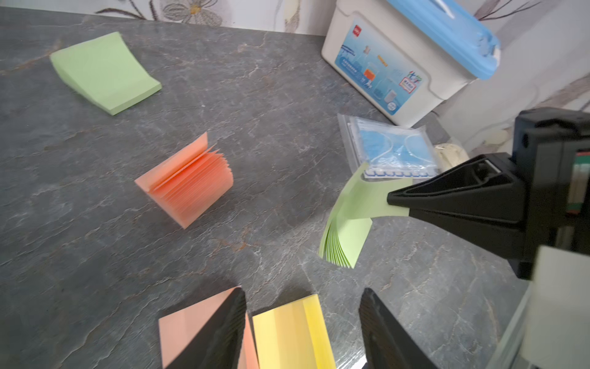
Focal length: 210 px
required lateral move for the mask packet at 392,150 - right
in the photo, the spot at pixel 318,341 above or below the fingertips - below
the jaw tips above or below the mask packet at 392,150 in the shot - below
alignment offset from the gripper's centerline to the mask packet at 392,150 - right: 7.3 inches, down: 1.7 inches
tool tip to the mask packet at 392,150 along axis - 13.1 inches
